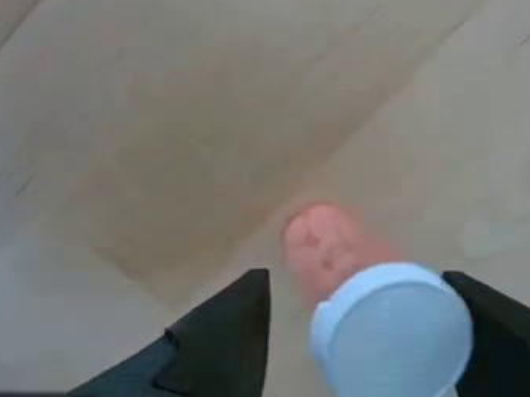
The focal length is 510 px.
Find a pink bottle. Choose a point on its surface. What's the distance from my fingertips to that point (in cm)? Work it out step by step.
Where the fingertips would meet: at (364, 296), depth ≈ 11.0 cm
Pink bottle: at (330, 241), depth ≈ 14.0 cm
Forward = object depth - fingertip depth = 14.0 - 11.0 = 3.0 cm
Right of the fingertips ≈ -0.7 cm
Down from the fingertips ≈ -1.0 cm
Straight-line distance = √(forward² + right² + down²) = √(3.0² + (-0.7)² + (-1.0)²) = 3.2 cm
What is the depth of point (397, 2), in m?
0.135
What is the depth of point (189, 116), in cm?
13.1
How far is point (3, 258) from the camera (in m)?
0.130
